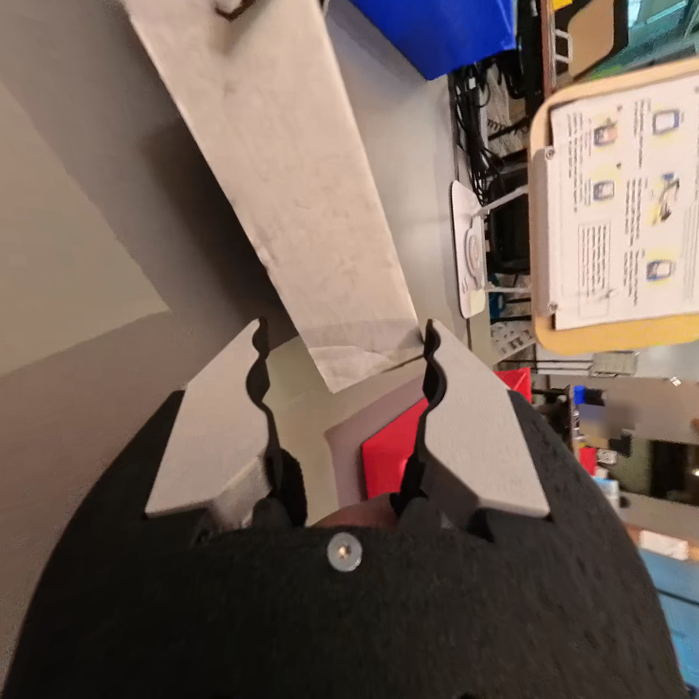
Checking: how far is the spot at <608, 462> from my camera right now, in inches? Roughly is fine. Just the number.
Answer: 172
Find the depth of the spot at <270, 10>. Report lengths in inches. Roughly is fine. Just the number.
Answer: 3
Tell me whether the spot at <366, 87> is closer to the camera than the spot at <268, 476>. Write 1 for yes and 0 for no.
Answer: 0
